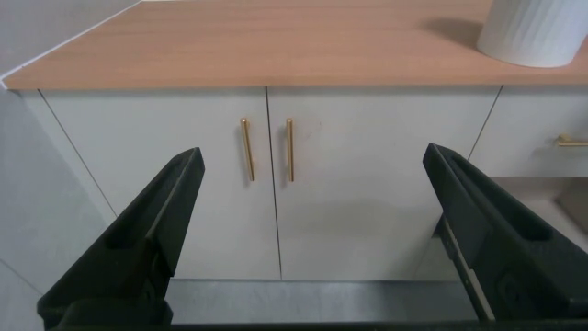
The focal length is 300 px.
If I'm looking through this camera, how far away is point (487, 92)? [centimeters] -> 50.7 cm
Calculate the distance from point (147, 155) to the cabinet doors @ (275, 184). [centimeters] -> 26.8 cm
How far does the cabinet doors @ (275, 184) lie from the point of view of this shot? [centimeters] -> 66.3 cm
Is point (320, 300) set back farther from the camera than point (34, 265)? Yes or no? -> yes
